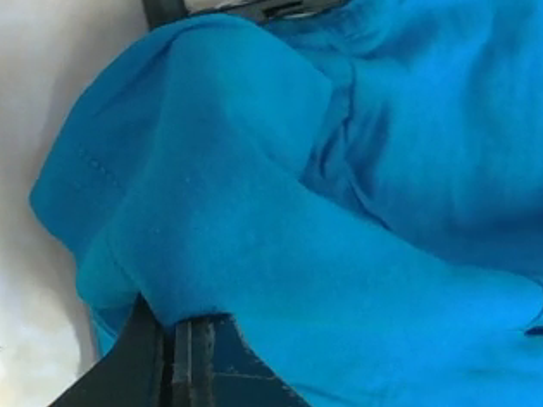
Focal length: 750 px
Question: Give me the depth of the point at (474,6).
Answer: 238 millimeters

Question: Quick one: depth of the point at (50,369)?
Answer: 183 millimeters

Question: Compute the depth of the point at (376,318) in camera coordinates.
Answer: 188 millimeters

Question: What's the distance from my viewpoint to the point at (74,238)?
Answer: 165 millimeters

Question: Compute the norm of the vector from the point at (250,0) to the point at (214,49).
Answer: 39 millimeters

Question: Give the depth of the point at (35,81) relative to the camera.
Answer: 172 millimeters

